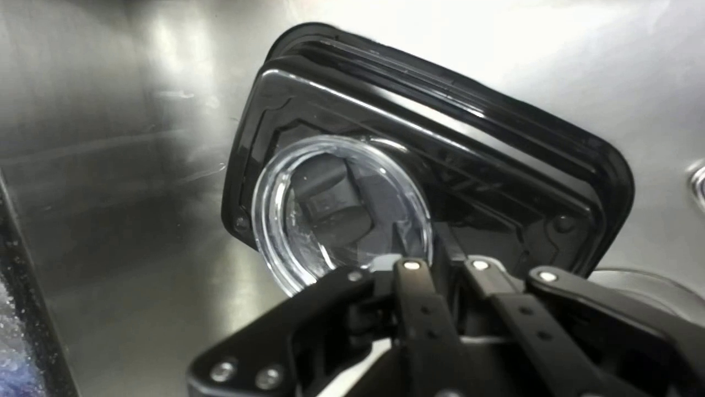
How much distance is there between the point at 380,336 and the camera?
0.417 feet

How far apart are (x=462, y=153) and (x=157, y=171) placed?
7.82 inches

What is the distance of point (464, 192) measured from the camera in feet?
0.621

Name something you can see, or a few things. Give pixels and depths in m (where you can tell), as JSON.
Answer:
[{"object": "round clear lid", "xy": [341, 149]}, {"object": "black upturned container", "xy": [495, 187], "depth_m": 0.183}]

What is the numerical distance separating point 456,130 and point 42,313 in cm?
23.1

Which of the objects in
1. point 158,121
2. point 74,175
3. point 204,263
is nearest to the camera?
point 74,175

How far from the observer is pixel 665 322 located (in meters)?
0.101

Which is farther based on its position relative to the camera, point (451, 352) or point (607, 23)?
point (607, 23)

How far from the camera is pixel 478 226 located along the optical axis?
7.49 inches

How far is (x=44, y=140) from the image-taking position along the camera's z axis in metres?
0.205

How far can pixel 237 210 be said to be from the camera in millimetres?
244

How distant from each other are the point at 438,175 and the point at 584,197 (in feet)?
0.208

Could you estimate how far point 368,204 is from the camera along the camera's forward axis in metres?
0.194

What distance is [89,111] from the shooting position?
227 mm

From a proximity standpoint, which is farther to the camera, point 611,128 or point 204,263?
point 204,263

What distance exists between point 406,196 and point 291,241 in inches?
2.63

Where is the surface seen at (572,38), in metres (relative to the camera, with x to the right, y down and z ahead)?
(0.105, -0.077, 0.193)

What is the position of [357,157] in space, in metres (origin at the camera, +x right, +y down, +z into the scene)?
(0.003, -0.020, 0.189)
